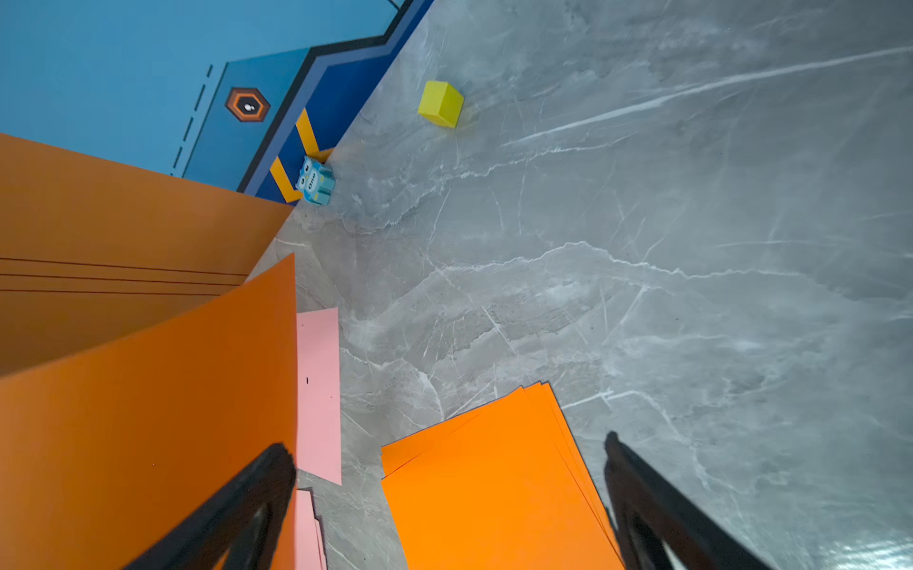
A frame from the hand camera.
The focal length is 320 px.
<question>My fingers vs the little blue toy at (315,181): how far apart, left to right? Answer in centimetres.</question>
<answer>Close to 19.1 centimetres left.</answer>
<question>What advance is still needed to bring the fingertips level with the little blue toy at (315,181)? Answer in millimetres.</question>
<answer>400 millimetres forward.</answer>
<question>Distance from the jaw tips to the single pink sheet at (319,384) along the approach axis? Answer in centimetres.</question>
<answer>27.5 centimetres forward.</answer>
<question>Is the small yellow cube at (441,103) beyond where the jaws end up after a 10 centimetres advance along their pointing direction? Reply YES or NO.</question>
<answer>YES</answer>
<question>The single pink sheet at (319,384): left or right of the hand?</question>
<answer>Should be left.</answer>
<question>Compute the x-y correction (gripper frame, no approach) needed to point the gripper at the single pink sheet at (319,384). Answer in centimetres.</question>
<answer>Shift 18.2 centimetres left and 23.6 centimetres down.</answer>
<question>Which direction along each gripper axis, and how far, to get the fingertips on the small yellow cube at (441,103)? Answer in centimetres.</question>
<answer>Shift 0.8 centimetres left, 9.1 centimetres up and 28.0 centimetres forward.</answer>
